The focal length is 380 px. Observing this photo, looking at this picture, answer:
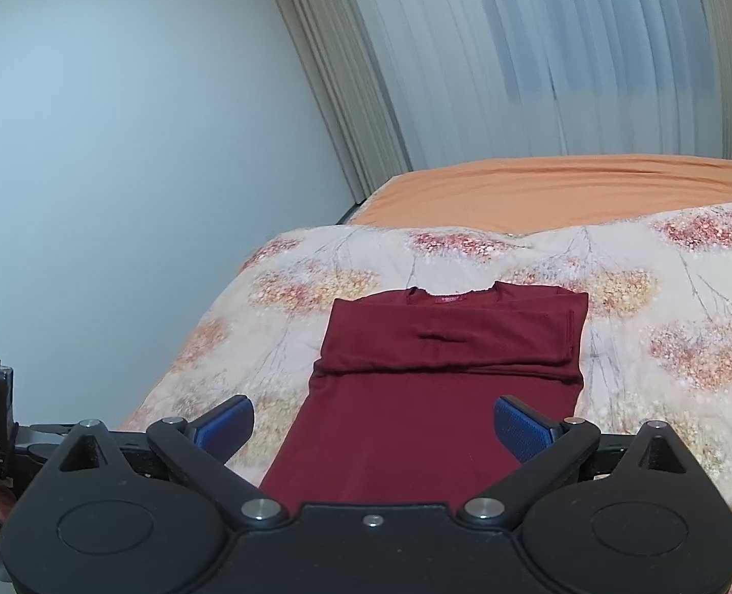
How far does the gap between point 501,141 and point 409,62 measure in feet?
2.768

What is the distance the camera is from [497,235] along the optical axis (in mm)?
806

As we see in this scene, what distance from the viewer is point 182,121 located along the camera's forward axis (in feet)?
5.279

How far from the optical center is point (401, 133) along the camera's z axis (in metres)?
2.650

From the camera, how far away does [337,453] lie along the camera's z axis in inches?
19.32

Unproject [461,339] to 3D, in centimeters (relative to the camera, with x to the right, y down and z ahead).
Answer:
(14.8, 6.5, 57.7)

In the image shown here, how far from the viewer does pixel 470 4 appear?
6.053 ft

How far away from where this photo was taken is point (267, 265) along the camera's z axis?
90.7 centimetres

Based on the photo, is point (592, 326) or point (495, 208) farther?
point (495, 208)

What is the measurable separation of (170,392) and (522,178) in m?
1.287

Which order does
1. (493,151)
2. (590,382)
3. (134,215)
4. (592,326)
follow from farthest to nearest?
(493,151), (134,215), (592,326), (590,382)

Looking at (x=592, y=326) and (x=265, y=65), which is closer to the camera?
(x=592, y=326)

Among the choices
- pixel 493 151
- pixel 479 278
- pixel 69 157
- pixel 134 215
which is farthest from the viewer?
pixel 493 151

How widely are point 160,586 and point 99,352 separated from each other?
5.366 ft

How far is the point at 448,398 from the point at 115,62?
6.226 ft

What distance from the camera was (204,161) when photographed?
1.765m

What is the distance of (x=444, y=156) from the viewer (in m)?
2.623

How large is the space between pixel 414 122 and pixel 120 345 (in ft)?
7.700

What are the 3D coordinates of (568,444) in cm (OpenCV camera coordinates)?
(4.7, 3.4, 7.5)

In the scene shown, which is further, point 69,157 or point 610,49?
point 610,49

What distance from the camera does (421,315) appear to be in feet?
2.108

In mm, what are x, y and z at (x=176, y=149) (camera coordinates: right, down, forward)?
(-926, -727, 1598)

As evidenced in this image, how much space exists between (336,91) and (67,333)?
236.5cm
